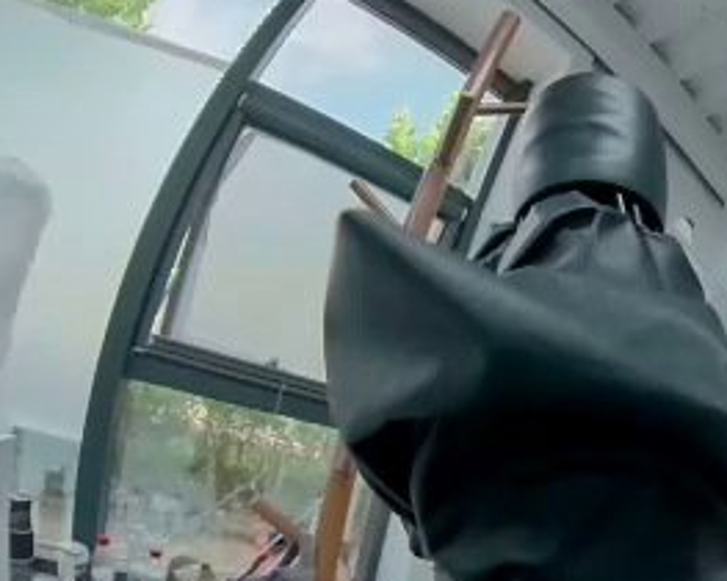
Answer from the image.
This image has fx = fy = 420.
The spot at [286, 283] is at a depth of 151.5 cm.
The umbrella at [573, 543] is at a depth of 5.5 cm.
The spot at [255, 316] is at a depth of 148.6 cm.
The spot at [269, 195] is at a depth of 152.6 cm.
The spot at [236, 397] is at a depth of 131.2 cm.
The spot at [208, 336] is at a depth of 144.3 cm.
